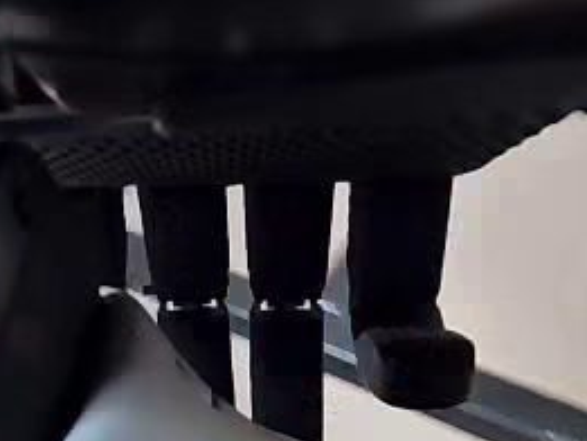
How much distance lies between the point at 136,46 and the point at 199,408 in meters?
0.040

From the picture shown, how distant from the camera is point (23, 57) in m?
0.051

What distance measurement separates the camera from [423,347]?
13.3 cm

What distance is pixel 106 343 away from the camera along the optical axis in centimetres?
7.2

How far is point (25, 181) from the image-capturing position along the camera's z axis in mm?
61

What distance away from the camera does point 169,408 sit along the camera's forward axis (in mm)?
69

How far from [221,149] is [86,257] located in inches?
0.77

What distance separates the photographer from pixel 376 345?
5.23 inches

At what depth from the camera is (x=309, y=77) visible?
5.6cm

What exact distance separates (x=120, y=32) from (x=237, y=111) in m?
0.014

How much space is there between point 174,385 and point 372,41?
4.1cm

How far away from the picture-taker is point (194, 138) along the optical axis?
0.244 feet

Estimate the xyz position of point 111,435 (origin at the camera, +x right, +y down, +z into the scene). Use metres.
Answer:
(-0.017, 0.020, 0.061)

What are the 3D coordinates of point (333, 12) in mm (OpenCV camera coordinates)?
(3, -14, 51)

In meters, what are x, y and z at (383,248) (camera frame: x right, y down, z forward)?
(0.016, 0.005, 0.126)

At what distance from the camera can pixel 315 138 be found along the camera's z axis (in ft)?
0.257

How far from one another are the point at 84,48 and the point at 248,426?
46 millimetres
